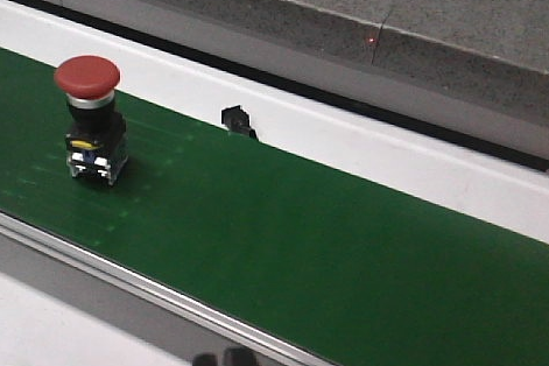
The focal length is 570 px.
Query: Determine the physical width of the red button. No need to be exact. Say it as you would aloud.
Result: thirty-five millimetres
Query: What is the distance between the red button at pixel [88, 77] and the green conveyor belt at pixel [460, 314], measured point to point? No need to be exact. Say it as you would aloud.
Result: two hundred forty-five millimetres
